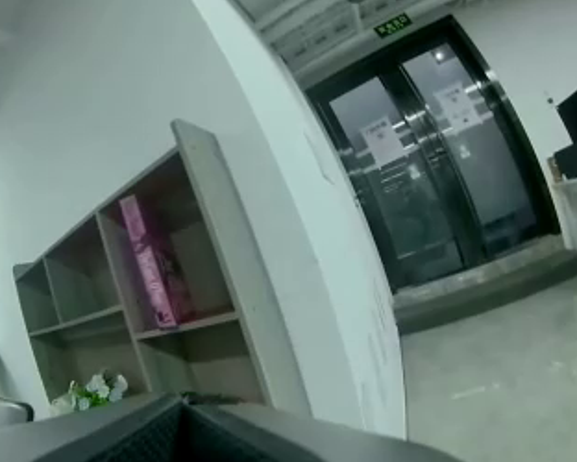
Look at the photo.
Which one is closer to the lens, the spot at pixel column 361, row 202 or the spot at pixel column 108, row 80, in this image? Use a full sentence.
In the depth comparison of the spot at pixel column 361, row 202 and the spot at pixel column 108, row 80, the closer one is the spot at pixel column 108, row 80.
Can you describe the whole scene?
The tilted view shows an indoor space with a grey shelf unit against a pale wall, holding a tall pink item and with white flowers near its lower part. To the right, past the edge of the wall, there are dark-framed glass double doors with papers stuck on them and a green sign above. Part of a dark gripper or its mount shows along the bottom edge.
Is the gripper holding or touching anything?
Nothing that can be seen.
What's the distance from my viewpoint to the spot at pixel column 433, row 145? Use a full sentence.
The spot at pixel column 433, row 145 is at a depth of 290.8 cm.
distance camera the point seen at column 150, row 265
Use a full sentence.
From the lens, the point seen at column 150, row 265 is about 41.5 cm away.
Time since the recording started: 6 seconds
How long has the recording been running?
6 seconds
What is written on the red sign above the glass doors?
The sign above the doors is green, not red, and its writing is too small to read clearly.
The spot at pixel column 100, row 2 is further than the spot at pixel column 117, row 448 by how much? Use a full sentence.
Behind the spot at pixel column 117, row 448, at a greater camera distance, sits the spot at pixel column 100, row 2, by 59.7 cm.
